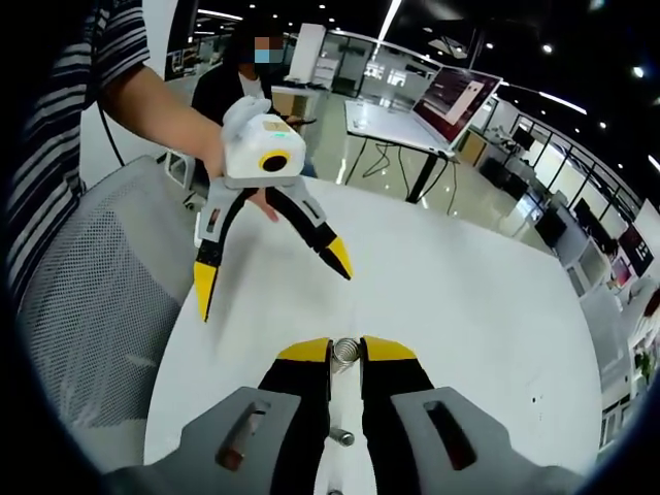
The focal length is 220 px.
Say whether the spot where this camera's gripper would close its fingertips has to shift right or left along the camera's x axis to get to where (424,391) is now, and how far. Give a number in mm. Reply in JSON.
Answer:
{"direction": "right", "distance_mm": 23}

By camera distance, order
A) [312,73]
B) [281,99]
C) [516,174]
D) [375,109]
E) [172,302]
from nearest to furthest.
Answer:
1. [172,302]
2. [375,109]
3. [281,99]
4. [516,174]
5. [312,73]

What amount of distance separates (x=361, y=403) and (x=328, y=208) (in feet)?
1.114

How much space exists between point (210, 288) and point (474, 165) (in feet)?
16.723

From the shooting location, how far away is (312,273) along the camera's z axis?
310 millimetres

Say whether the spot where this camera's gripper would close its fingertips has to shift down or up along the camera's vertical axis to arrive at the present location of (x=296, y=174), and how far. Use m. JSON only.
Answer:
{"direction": "up", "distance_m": 0.129}

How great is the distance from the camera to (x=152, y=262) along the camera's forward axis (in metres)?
0.192

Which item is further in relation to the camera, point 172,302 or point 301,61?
point 301,61

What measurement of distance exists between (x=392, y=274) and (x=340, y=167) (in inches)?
77.59

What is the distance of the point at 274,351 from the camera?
0.719ft

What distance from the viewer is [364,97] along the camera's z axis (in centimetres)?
402.3

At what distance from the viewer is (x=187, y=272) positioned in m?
0.248

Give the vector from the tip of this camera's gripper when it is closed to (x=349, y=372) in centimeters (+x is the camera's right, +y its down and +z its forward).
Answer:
(0.7, 8.7, 9.5)

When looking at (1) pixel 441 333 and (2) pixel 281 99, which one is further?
(2) pixel 281 99

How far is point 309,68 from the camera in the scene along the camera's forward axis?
350.7cm

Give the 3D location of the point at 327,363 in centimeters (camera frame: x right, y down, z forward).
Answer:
(-0.5, 5.1, 8.3)

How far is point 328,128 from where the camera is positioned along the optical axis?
288.3 cm

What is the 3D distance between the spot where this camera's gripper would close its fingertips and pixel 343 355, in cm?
1.3

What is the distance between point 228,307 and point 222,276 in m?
0.049

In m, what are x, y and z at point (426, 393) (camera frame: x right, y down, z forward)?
(0.027, 0.047, 0.053)

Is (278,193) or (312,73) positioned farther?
(312,73)

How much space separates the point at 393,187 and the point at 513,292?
187.7 cm

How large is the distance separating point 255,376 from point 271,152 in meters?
0.224

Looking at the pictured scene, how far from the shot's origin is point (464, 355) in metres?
0.260

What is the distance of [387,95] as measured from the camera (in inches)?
153.63

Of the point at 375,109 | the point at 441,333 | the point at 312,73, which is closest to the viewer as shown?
the point at 441,333

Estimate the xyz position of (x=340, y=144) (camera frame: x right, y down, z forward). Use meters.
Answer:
(0.017, -1.256, 2.584)
